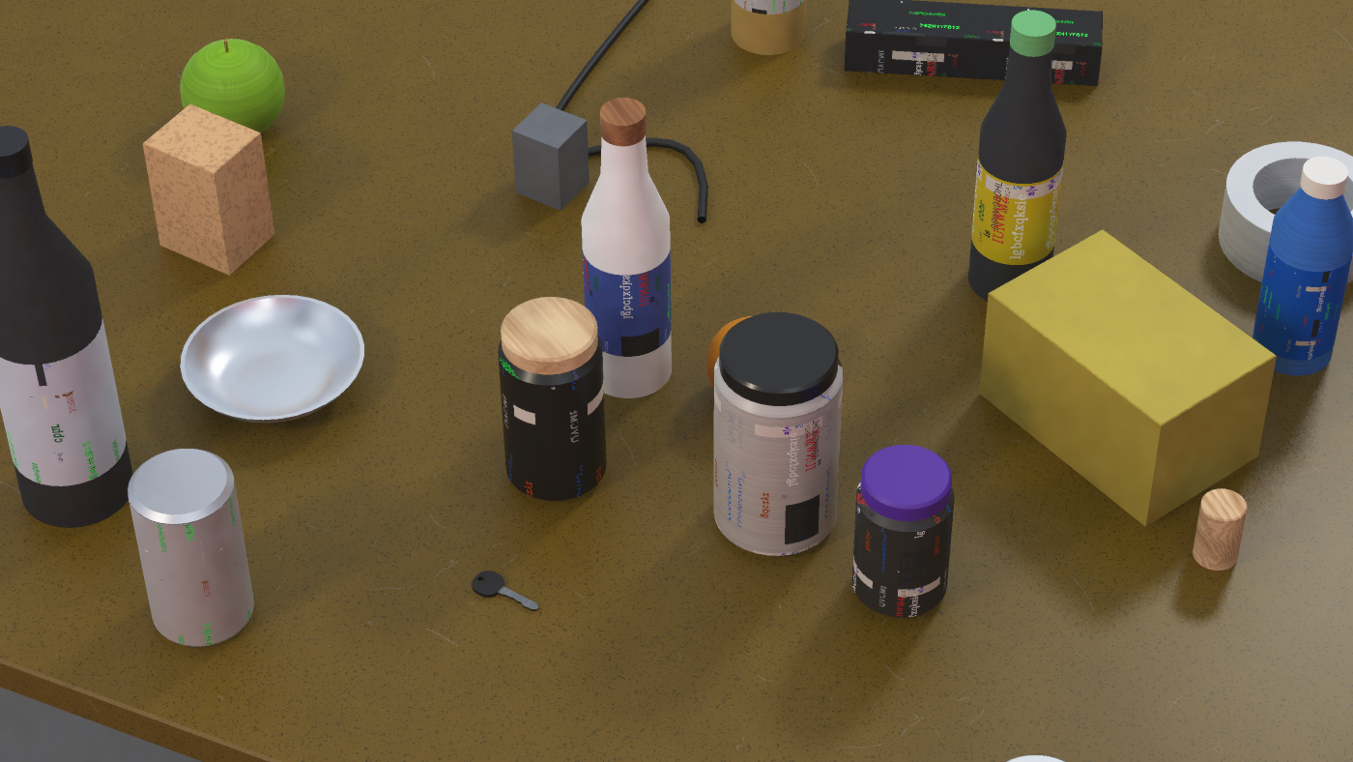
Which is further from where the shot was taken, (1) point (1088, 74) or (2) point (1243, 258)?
(1) point (1088, 74)

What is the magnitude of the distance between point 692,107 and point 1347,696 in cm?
73.2

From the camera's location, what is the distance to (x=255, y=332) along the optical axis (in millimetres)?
2054

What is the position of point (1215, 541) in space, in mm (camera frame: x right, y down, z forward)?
(352, 104, 1873)

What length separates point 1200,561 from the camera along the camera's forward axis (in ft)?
6.21

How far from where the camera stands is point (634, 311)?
1960 mm

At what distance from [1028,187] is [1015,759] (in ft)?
1.70

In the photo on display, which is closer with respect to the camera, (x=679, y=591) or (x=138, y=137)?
(x=679, y=591)

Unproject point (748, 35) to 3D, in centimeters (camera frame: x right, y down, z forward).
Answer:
(5.8, -27.6, 229.6)

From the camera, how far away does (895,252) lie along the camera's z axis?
2127mm

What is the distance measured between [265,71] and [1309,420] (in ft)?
2.70

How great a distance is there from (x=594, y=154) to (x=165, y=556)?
0.57 meters

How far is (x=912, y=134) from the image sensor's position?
7.310ft

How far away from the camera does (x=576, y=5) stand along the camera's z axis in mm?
2355

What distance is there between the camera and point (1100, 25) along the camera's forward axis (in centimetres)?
226.3

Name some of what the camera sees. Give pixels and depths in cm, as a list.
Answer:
- can (191, 546): 178.2 cm
- block (551, 156): 213.3 cm

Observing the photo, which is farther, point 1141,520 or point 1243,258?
point 1243,258

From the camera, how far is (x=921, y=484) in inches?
71.00
